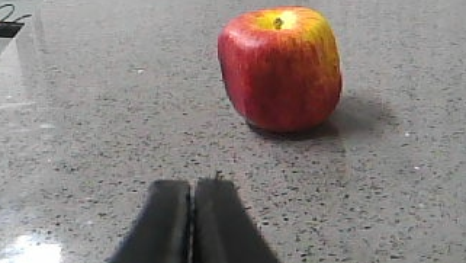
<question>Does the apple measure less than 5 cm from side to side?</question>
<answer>no</answer>
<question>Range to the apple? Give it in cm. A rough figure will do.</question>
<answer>39 cm</answer>
